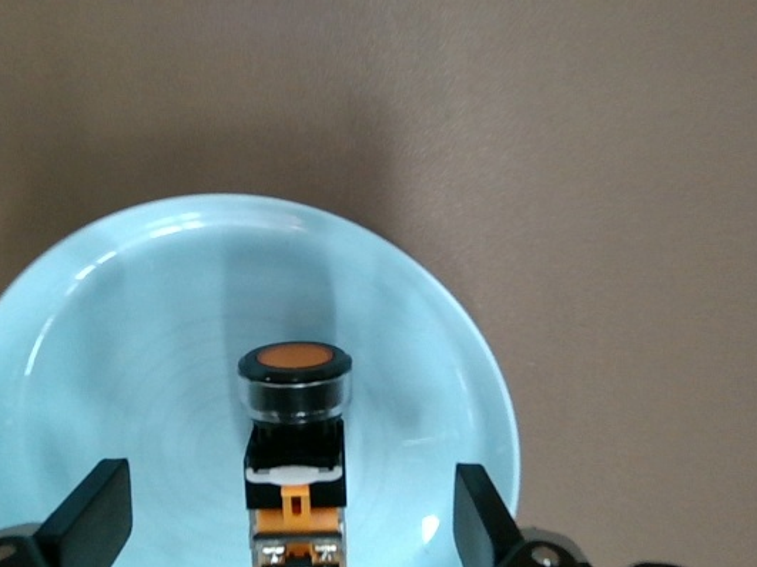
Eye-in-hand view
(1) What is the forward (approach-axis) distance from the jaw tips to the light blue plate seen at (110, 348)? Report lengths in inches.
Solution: Looks like 1.0 in.
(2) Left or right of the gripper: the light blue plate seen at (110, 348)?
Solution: Left, no doubt.
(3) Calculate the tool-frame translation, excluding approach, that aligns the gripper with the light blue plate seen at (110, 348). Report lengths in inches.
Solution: Shift 2.5 in left and 1.3 in up.
